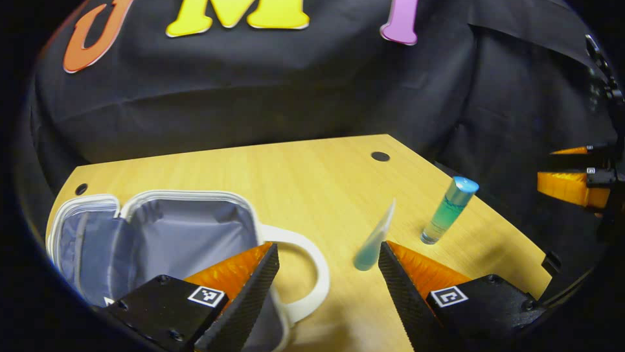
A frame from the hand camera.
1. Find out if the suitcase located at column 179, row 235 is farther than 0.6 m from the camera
no
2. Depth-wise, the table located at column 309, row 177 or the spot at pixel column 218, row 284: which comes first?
the spot at pixel column 218, row 284
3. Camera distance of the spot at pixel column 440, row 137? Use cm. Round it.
73 cm
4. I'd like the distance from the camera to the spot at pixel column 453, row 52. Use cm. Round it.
51 cm
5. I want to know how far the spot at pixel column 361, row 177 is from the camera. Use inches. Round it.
18 in
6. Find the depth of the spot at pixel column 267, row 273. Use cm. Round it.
11 cm
